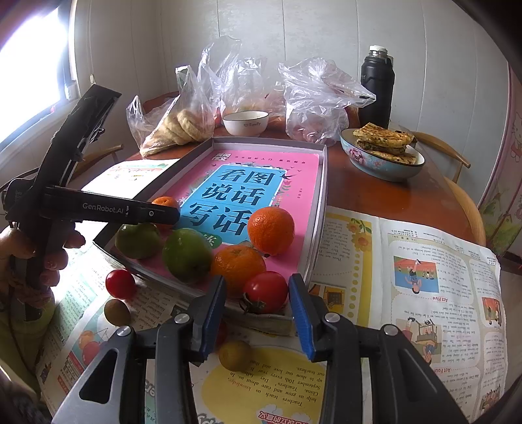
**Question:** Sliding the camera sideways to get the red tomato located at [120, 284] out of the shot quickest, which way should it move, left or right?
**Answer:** right

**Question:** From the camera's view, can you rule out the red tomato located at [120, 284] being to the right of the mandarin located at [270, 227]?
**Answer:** yes

